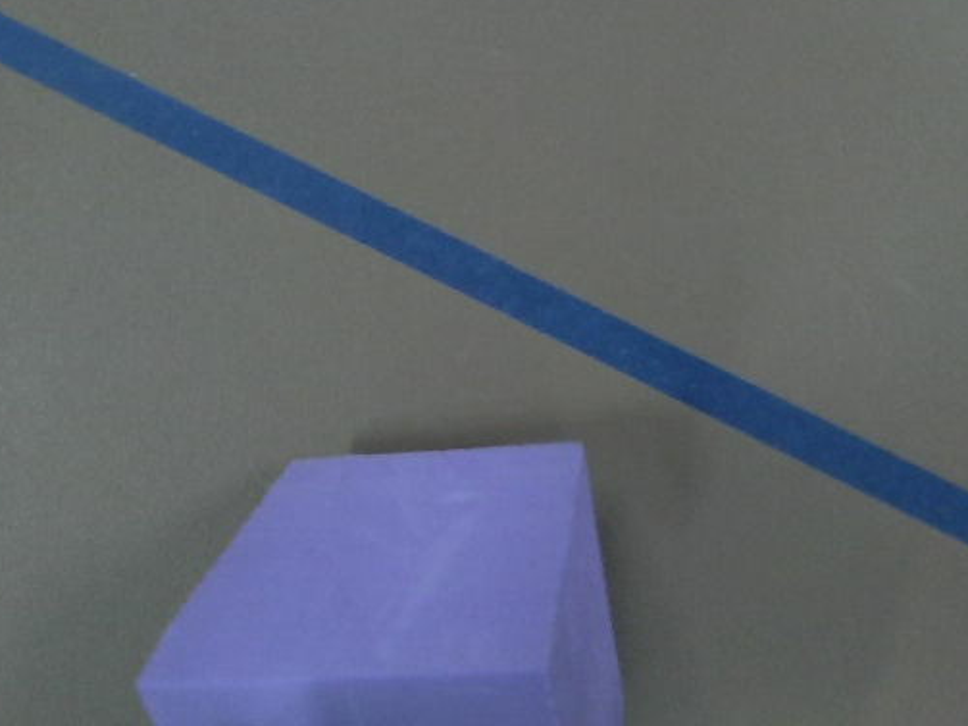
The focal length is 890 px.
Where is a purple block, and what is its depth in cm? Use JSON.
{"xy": [407, 590], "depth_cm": 12.7}
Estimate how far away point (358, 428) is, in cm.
19.1
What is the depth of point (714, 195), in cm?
18.5
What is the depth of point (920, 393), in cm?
18.3
